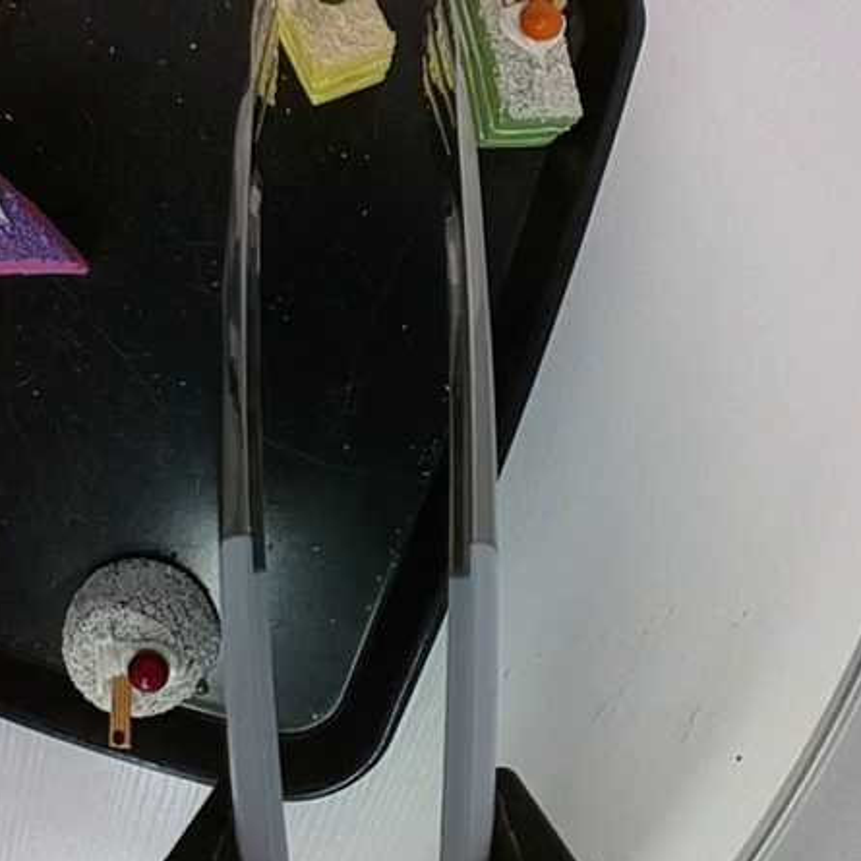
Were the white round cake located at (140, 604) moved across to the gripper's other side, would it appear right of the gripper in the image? yes
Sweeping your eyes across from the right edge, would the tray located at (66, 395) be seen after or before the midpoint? after
